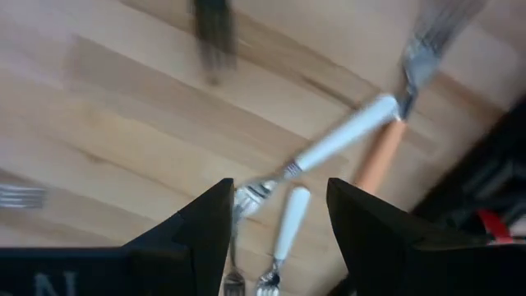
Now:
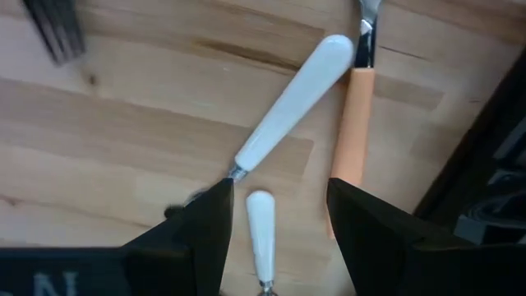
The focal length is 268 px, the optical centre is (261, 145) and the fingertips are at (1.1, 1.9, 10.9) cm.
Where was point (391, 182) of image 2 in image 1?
[391, 197]
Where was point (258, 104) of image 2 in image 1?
[320, 125]
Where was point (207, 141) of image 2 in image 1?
[275, 142]
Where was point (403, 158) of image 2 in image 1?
[402, 181]
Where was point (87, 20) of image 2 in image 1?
[237, 46]
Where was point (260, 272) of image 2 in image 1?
[277, 253]
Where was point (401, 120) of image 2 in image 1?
[410, 157]
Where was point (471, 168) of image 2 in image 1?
[445, 196]
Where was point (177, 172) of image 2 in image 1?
[242, 160]
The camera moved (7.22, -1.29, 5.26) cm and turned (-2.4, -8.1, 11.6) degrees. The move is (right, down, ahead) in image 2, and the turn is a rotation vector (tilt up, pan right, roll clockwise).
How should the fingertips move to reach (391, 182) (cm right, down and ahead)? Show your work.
Match in image 1: (391, 197)
Lens distortion: small
With the camera's turn undone = (391, 197) rotated by (2.4, 8.1, -11.6) degrees = (448, 156)
Disparity in x = 448 - 391 = 57 px
Pixels from centre = 448 - 261 = 187 px
Depth = (focal length × move right - pixels from centre × move ahead) / disparity = (268 × 7.22 - 187 × 5.26) / 57 = (1934.96 - 983.62) / 57 = 951.34 / 57 = 16.7 cm
Right of the camera = (x - centre x) × depth / focal length = (391 - 261) × 16.7 / 268 = 8.1 cm
Down from the camera = (y - centre y) × depth / focal length = (182 - 145) × 16.7 / 268 = 2.3 cm
From the fingertips = (right, down, depth) - fingertips = (8.1, 2.3, 16.7) - (1.1, 1.9, 10.9) = (7.0, 0.4, 5.8) cm
Would closing now pinch that exact spot? no
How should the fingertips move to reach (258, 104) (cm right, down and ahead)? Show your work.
Match in image 1: (320, 125)
Lens distortion: small
With the camera's turn undone = (320, 125) rotated by (2.4, 8.1, -11.6) degrees = (355, 97)
Disparity in x = 355 - 258 = 97 px
Pixels from centre = 355 - 261 = 94 px
Depth = (focal length × move right - pixels from centre × move ahead) / disparity = (268 × 7.22 - 94 × 5.26) / 97 = (1934.96 - 494.44) / 97 = 1440.52 / 97 = 14.9 cm
Right of the camera = (x - centre x) × depth / focal length = (258 - 261) × 14.9 / 268 = -0.2 cm
Down from the camera = (y - centre y) × depth / focal length = (104 - 145) × 14.9 / 268 = -2.3 cm
From the fingertips = (right, down, depth) - fingertips = (-0.2, -2.3, 14.9) - (1.1, 1.9, 10.9) = (-1.3, -4.2, 4.0) cm
Would closing now pinch that exact spot? no
